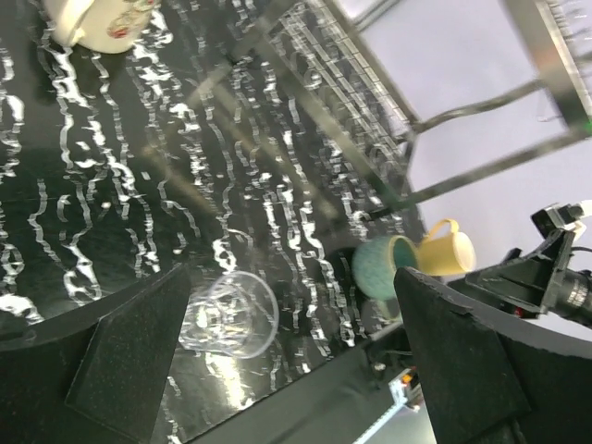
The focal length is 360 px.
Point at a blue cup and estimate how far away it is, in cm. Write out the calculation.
Position in the image: (376, 261)
Endpoints: (385, 236), (385, 300)
Size in the image = 300 - 236 = 64 px
Actual size ≈ 10.4 cm
Distance from the camera = focal length · actual size / size in the image = 360 · 10.4 / 64 = 58.5 cm
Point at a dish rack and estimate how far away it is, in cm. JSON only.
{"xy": [317, 55], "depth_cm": 75.2}
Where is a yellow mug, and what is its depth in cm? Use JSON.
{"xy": [447, 254], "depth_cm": 70.5}
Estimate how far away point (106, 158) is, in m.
0.39
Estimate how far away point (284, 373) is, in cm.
46.9
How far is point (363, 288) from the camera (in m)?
0.60
